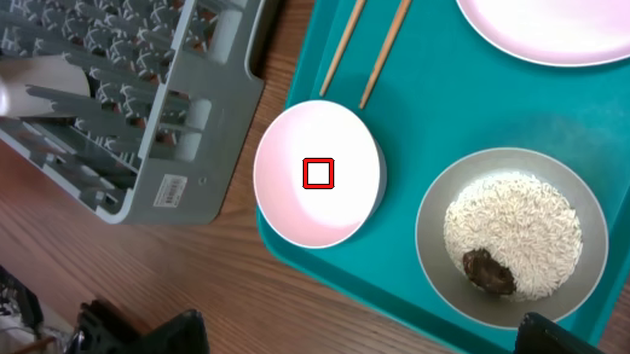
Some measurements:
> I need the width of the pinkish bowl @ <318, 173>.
roughly 0.117 meters
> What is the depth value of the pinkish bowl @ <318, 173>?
roughly 0.358 meters
